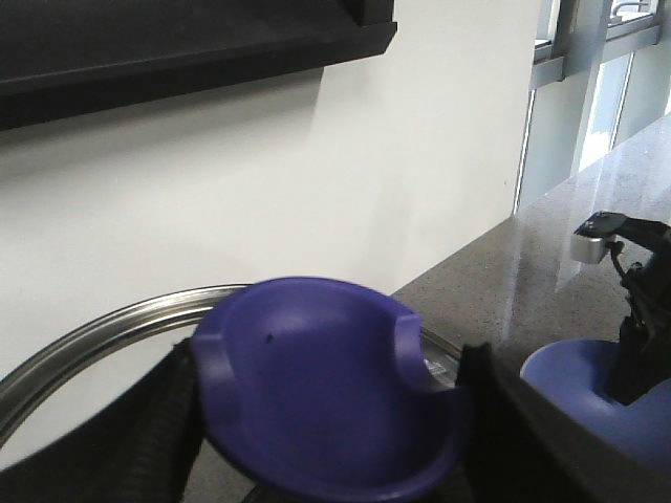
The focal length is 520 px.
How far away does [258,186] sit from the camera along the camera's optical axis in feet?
1.410

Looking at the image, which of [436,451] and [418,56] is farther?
[418,56]

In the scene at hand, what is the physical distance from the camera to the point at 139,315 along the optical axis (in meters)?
0.183

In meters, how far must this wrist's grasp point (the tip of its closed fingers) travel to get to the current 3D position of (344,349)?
0.012

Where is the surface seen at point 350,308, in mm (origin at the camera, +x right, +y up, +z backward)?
(4, -20, -133)

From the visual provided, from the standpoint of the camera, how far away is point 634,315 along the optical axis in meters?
0.417

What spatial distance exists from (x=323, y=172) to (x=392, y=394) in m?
0.375

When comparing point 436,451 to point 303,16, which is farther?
point 303,16

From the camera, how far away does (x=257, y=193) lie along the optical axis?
43.1cm

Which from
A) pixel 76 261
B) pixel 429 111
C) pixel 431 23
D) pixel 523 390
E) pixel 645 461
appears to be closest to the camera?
pixel 523 390

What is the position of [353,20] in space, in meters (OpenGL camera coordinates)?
(0.012, 0.147, -0.364)

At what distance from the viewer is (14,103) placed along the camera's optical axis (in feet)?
0.768

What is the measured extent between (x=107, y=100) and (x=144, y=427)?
0.749 feet

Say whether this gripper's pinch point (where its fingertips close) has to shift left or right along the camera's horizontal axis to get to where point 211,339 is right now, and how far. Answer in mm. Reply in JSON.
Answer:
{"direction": "left", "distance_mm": 26}

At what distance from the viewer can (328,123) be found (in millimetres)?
465

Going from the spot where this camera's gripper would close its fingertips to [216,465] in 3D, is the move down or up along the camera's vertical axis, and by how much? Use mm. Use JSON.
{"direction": "down", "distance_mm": 161}

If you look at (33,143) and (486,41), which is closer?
(33,143)

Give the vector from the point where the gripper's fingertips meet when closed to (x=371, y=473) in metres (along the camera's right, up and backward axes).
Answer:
(0.007, -0.015, 0.014)

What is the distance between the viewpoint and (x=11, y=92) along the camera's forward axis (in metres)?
0.230

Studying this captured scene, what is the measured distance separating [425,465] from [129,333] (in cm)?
11.9

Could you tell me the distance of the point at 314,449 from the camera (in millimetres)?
107

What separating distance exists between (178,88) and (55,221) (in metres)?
0.118

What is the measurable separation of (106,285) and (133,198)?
63 mm

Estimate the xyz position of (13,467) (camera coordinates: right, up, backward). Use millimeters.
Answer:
(-41, -30, -65)

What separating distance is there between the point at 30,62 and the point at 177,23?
80 mm

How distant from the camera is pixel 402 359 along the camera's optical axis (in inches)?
4.84

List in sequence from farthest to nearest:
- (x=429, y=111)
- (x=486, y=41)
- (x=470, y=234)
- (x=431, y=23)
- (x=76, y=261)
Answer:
1. (x=470, y=234)
2. (x=486, y=41)
3. (x=429, y=111)
4. (x=431, y=23)
5. (x=76, y=261)
